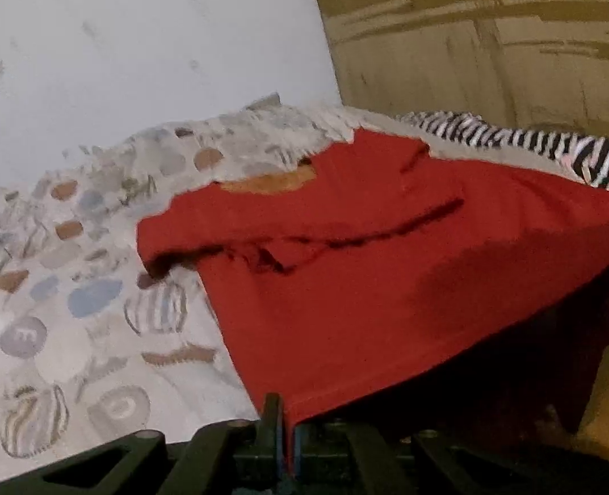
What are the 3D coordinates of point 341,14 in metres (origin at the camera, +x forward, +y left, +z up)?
(1.527, -0.158, 0.956)

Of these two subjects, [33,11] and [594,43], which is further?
[33,11]

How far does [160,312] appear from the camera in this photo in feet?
1.20

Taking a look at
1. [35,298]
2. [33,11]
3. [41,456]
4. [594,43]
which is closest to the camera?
[41,456]

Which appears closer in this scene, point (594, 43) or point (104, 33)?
point (594, 43)

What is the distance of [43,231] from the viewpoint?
60.4cm

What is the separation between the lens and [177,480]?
0.232ft

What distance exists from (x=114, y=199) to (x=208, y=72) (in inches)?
41.95

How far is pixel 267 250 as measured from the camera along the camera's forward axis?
37.1 centimetres

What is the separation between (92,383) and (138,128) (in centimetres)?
144.9

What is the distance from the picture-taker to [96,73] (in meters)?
1.40

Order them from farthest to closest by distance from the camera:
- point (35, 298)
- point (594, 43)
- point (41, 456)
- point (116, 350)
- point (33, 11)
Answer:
point (33, 11), point (594, 43), point (35, 298), point (116, 350), point (41, 456)

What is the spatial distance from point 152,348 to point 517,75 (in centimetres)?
106.2

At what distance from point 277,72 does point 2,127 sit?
1148 millimetres

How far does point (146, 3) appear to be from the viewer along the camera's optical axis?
1.39 m

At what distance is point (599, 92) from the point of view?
0.73 metres

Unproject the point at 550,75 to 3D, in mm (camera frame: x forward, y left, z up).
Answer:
(840, -596, 439)

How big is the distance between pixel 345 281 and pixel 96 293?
0.28 m

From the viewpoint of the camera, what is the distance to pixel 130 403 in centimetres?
27.2

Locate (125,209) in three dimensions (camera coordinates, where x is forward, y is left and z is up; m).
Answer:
(0.685, 0.309, 0.072)

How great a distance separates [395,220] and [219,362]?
0.637 ft

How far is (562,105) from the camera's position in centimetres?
84.5

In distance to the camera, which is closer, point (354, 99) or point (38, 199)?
point (38, 199)
